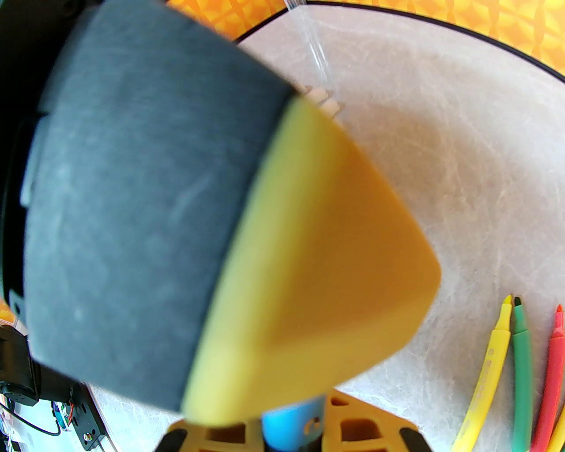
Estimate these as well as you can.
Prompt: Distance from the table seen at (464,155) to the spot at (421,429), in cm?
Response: 22.5 centimeters.

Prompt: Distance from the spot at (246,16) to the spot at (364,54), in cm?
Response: 33.5 centimeters.

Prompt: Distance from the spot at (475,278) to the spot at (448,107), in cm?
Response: 17.8 centimeters.

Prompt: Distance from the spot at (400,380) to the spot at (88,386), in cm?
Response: 34.7 centimeters.

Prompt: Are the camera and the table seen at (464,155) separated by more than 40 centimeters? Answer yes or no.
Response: No.

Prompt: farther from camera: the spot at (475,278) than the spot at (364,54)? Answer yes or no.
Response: No.

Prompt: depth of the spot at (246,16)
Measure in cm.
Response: 47.7 centimeters.

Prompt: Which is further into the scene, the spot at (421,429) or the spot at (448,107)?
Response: The spot at (448,107).

